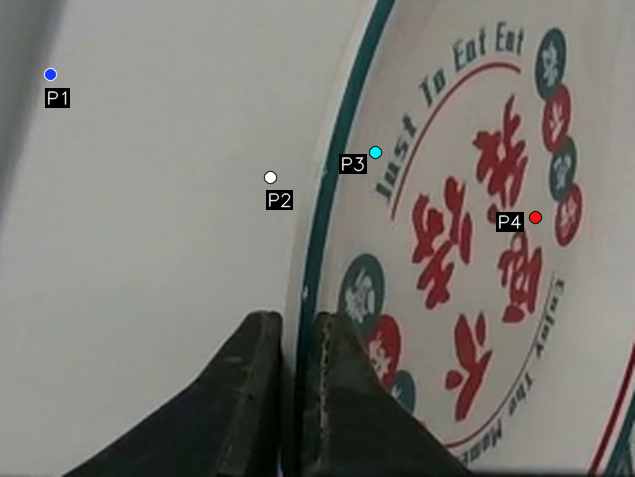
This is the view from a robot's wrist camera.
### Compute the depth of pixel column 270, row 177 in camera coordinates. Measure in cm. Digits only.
54.8

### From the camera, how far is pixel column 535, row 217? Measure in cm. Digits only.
22.8

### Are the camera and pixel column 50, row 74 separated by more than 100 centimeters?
no

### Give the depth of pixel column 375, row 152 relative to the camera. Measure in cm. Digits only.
15.9

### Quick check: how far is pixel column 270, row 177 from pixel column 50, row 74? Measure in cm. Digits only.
20.6

